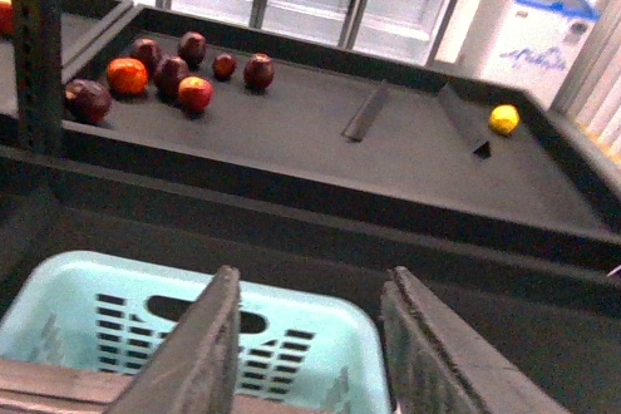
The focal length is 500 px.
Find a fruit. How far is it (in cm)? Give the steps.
Pixel: (126, 74)
Endpoints: (107, 76), (147, 76)
Size in the image = 147 − 107 = 40 px
Physical size ≈ 8.5 cm
Depth = focal length × physical size ÷ size in the image = 500 × 8.5 ÷ 40 = 106.2 cm
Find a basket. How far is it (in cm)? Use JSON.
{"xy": [89, 310], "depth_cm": 42.9}
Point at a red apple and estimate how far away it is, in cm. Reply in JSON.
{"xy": [223, 65], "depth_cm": 126.5}
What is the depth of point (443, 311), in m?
0.081
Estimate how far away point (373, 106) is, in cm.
128.0
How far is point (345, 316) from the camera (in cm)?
41.6
